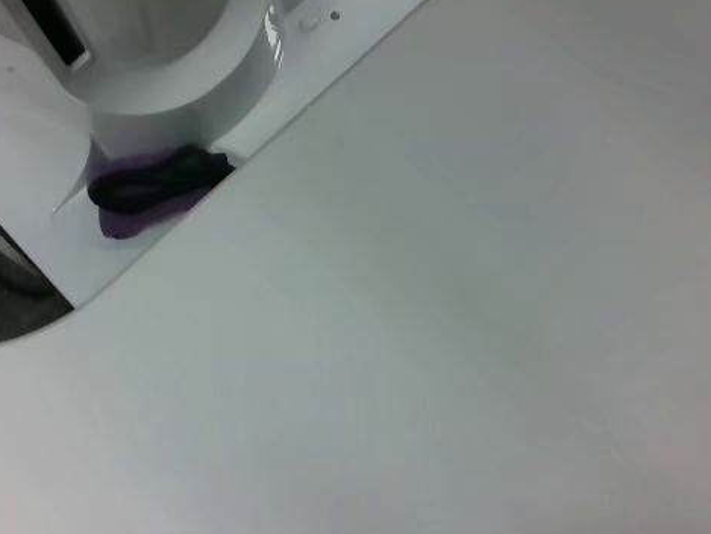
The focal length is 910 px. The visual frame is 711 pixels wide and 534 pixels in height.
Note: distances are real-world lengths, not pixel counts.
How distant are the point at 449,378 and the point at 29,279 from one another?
0.87 meters

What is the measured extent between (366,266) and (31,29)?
0.40 meters

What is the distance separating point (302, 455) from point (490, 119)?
9.9 centimetres

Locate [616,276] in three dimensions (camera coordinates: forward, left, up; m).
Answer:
(0.231, -0.064, -0.002)

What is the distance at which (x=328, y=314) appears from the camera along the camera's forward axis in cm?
22.9

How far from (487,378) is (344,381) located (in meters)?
0.04

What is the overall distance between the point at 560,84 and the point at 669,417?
0.290ft

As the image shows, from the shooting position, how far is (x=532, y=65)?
244mm

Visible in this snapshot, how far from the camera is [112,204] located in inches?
28.49

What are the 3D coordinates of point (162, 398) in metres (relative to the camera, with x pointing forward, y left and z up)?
(0.224, 0.047, -0.032)

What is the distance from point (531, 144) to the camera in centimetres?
23.9

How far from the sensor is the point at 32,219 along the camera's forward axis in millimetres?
743

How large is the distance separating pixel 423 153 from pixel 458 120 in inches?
0.50

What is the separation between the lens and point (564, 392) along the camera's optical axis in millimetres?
224

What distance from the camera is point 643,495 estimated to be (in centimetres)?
21.9

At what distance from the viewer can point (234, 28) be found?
67.6cm

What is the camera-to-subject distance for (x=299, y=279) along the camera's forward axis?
0.23m

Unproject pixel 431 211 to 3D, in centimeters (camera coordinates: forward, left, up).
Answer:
(23.5, -1.9, 1.4)
